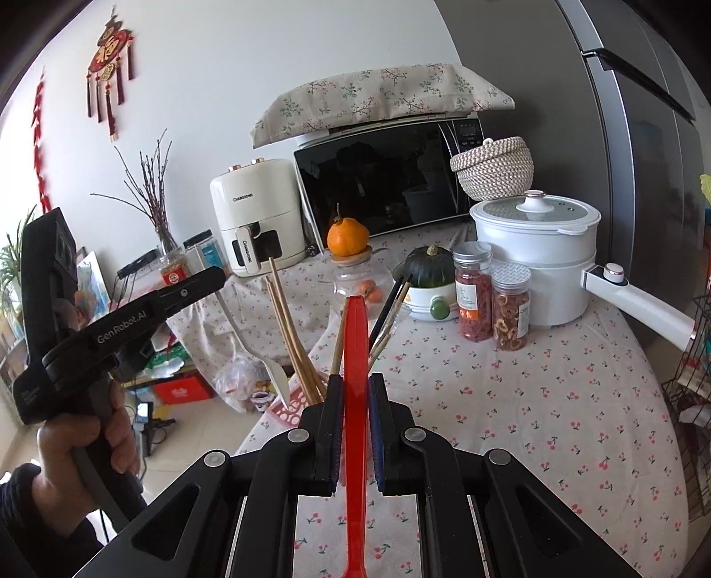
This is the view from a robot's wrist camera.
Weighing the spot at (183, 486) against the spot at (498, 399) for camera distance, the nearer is the spot at (183, 486).
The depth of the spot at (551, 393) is 278 millimeters.
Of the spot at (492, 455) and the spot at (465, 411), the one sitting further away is the spot at (465, 411).
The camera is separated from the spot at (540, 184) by 568 millimeters.
